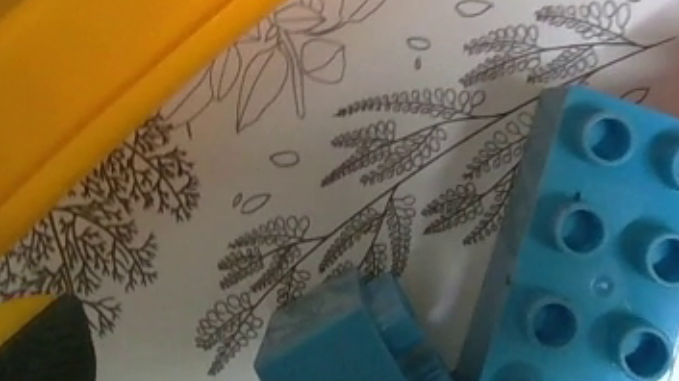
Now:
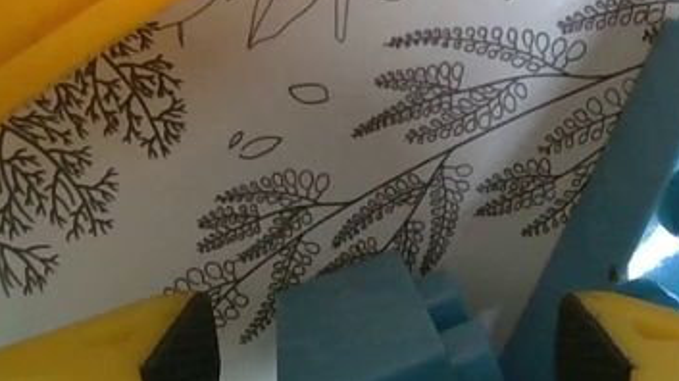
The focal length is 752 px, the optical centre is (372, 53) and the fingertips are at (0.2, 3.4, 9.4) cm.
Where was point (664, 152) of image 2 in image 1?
[533, 181]
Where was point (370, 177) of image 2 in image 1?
[339, 215]
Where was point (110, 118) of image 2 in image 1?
[147, 197]
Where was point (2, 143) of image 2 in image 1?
[75, 225]
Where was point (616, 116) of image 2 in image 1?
[519, 142]
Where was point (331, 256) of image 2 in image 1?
[320, 279]
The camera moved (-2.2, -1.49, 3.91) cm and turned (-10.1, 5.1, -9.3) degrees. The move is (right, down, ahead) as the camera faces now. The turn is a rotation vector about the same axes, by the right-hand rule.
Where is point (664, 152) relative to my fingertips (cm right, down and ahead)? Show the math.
Match in image 1: (533, 181)
Lens distortion: small
Corrected for the turn = (533, 181) rotated by (10.1, -5.1, 9.3) degrees = (451, 65)
Shift in x = 451 − 664 = -213 px
Pixels from centre = 451 − 372 = 79 px
Depth = (focal length × move right − pixels from centre × move ahead) ÷ shift = (752 × (-2.2) − 79 × 3.91) ÷ (-213) = (-1654.4 − 308.89) ÷ (-213) = -1963.29 ÷ (-213) = 9.2 cm
Right of the camera = (x − centre x) × depth ÷ focal length = (664 − 372) × 9.2 ÷ 752 = 3.6 cm
Down from the camera = (y − centre y) × depth ÷ focal length = (152 − 53) × 9.2 ÷ 752 = 1.2 cm
Offset = (right, down, depth) − fingertips = (3.6, 1.2, 9.2) − (0.2, 3.4, 9.4) = (3.4, -2.2, -0.2) cm
Between the fingers? no
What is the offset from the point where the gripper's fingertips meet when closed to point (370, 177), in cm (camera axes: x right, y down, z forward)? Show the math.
Match in image 1: (339, 215)
Lens distortion: small
Corrected for the turn = (339, 215) rotated by (10.1, -5.1, 9.3) degrees = (258, 69)
Shift in x = 258 − 370 = -112 px
Pixels from centre = 258 − 372 = -114 px
Depth = (focal length × move right − pixels from centre × move ahead) ÷ shift = (752 × (-2.2) − (-114) × 3.91) ÷ (-112) = (-1654.4 − (-445.74)) ÷ (-112) = -1208.66 ÷ (-112) = 10.8 cm
Right of the camera = (x − centre x) × depth ÷ focal length = (370 − 372) × 10.8 ÷ 752 = 0.0 cm
Down from the camera = (y − centre y) × depth ÷ focal length = (177 − 53) × 10.8 ÷ 752 = 1.8 cm
Offset = (right, down, depth) − fingertips = (0.0, 1.8, 10.8) − (0.2, 3.4, 9.4) = (-0.2, -1.6, 1.4) cm
Between the fingers? no
